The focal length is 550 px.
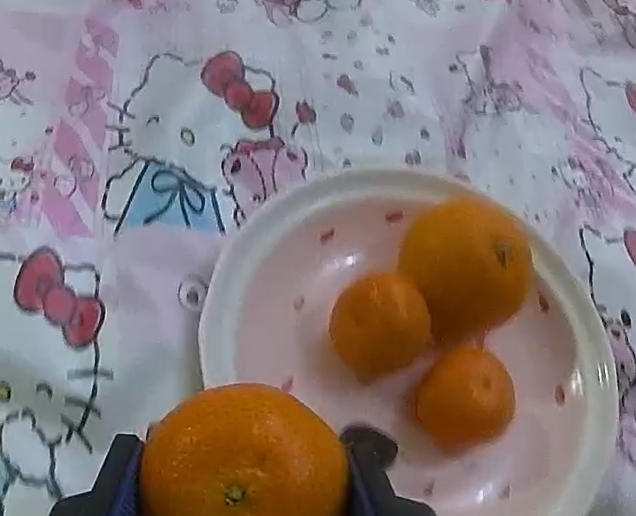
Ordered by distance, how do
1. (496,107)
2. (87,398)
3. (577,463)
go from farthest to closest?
(496,107)
(577,463)
(87,398)

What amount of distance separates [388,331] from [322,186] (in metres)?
0.081

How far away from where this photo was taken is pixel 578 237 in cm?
29.1

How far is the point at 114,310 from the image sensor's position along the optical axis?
213 millimetres

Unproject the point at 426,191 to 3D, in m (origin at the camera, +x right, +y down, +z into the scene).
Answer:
(0.056, -0.035, 0.279)

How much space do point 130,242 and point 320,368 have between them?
0.101 m

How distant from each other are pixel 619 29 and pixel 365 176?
326 mm

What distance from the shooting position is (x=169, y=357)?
208 millimetres

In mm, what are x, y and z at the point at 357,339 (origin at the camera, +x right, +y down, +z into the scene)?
(16, 33, 219)

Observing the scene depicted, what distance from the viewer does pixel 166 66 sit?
0.303 m

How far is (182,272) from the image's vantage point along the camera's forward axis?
0.230 meters

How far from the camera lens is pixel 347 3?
0.356m

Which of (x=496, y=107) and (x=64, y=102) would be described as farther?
(x=496, y=107)

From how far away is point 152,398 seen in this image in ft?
0.653

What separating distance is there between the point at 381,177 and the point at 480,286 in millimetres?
80

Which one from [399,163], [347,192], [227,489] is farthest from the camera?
[399,163]

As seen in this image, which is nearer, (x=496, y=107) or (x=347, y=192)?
(x=347, y=192)

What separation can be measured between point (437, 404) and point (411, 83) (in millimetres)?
193

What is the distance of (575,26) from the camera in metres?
0.412

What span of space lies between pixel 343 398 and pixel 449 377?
4.8 centimetres

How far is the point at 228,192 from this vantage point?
0.264m

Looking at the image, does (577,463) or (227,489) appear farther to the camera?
(577,463)

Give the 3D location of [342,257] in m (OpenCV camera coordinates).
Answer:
(0.012, -0.001, 0.267)
